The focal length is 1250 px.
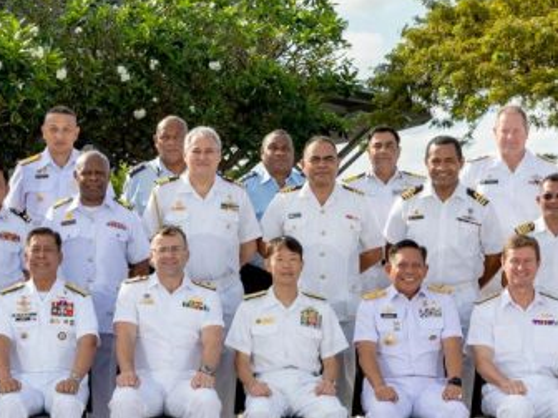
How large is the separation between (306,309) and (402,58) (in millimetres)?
23655

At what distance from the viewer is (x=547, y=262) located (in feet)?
21.9

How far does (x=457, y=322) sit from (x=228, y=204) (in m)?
1.34

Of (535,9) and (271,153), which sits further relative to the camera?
(535,9)

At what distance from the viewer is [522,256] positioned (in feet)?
20.0

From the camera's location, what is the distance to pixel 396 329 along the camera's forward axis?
6185 mm

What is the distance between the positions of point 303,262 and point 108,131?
6.83 metres

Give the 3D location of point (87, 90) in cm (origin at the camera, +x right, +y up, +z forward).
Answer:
(-193, 120, 1246)

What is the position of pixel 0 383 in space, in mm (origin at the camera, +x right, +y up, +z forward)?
(-1305, -827, 5781)

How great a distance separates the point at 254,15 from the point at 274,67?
1.97 meters

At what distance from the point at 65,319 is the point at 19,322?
23 cm

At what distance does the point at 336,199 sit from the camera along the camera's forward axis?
6628 millimetres

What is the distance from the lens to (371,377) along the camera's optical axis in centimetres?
603

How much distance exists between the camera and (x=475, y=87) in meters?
27.0

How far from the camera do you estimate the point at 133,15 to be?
44.0 feet

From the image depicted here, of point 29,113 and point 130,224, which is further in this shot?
point 29,113

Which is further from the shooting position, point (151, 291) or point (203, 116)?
point (203, 116)

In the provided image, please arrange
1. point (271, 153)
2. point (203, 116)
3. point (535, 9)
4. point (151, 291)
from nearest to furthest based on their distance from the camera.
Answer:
point (151, 291) → point (271, 153) → point (203, 116) → point (535, 9)

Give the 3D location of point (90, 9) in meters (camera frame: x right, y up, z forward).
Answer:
(-2.06, 2.20, 13.52)

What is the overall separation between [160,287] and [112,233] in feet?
1.91

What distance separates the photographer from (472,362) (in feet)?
21.0

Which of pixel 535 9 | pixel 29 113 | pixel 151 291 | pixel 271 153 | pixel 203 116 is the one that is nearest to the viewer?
pixel 151 291

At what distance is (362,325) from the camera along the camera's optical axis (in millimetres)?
6158
